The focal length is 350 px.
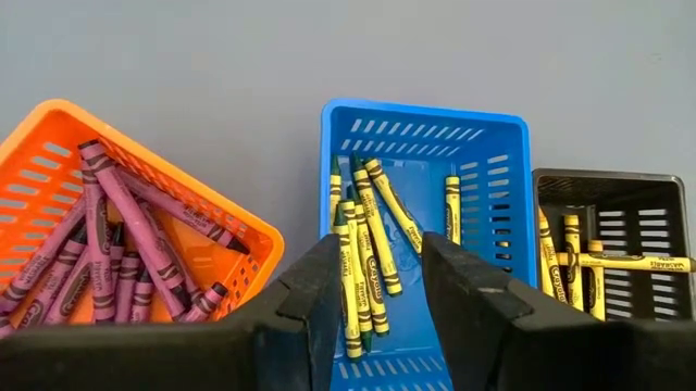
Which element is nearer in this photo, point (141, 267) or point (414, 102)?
point (141, 267)

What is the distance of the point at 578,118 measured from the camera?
0.891 feet

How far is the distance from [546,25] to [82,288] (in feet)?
1.162

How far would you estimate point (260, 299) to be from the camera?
0.219 ft

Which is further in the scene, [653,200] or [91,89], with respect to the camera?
[653,200]

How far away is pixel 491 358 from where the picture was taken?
0.213ft

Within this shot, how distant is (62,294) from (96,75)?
119 millimetres

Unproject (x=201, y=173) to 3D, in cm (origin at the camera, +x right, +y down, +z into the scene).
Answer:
(-8.3, -1.2, 20.4)

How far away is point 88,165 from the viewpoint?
0.160 m

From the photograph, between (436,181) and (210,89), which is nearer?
(210,89)

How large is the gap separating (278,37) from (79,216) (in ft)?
0.497

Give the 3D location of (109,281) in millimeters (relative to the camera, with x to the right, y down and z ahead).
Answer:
(-116, 43, 171)

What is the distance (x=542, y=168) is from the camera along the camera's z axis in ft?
0.636

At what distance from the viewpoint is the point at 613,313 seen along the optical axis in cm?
24.4

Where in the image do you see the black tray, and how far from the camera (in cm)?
(642, 201), 23.1 cm

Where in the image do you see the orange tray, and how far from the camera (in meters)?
(45,141), 0.145 meters

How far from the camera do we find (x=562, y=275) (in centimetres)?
24.6

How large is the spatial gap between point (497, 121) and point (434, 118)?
0.035 metres

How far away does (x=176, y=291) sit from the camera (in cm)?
18.1
